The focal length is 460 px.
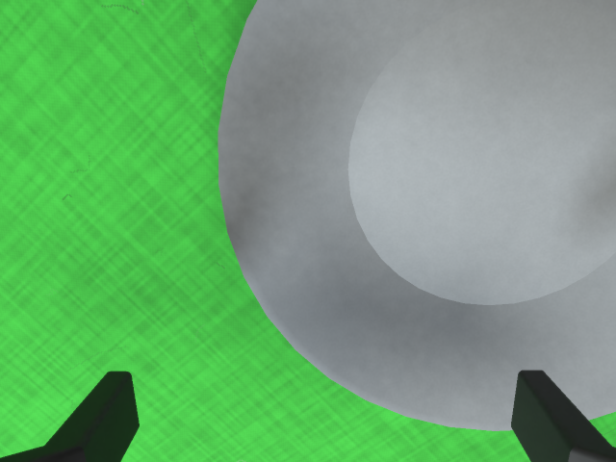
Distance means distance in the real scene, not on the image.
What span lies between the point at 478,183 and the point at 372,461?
0.11m

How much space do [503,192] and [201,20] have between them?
0.328 ft

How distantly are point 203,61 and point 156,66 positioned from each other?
0.56 inches

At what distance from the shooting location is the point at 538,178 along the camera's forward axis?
133 mm

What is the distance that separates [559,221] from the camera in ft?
0.45

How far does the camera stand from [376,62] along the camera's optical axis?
12.4cm

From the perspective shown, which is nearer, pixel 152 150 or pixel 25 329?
pixel 152 150

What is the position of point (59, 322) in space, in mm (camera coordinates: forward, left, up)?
(164, 89, -33)

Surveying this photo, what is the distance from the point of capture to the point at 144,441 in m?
0.18

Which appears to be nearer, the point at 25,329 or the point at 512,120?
the point at 512,120

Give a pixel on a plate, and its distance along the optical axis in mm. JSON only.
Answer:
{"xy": [430, 195], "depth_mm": 137}

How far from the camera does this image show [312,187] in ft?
0.43

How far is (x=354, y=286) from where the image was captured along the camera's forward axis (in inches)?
5.57

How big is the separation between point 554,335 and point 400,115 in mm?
83

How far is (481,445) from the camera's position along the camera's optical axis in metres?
0.17

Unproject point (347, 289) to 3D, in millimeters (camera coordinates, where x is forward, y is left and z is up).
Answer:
(141, -12, -18)

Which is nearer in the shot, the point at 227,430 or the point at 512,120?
the point at 512,120

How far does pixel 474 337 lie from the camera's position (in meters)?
0.14
